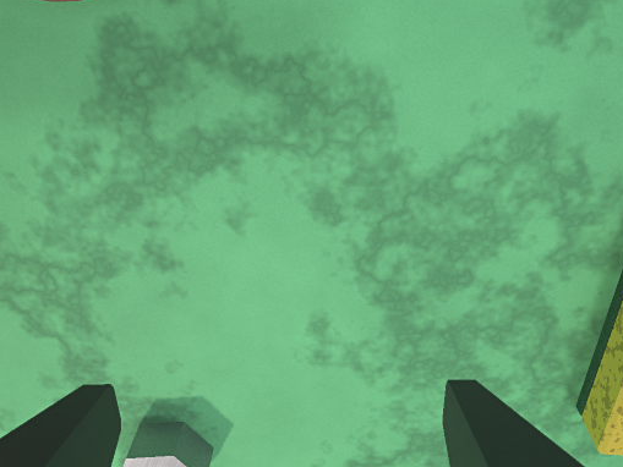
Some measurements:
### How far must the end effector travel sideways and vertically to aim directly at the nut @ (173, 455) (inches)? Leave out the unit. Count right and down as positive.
-2.3, 4.8

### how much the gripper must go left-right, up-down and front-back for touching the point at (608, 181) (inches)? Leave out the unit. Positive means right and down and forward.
4.6, -0.2, 4.3

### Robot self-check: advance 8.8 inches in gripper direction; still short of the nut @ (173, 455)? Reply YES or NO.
NO

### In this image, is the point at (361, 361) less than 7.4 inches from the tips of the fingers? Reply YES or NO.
YES

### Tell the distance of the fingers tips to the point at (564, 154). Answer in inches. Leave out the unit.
5.8

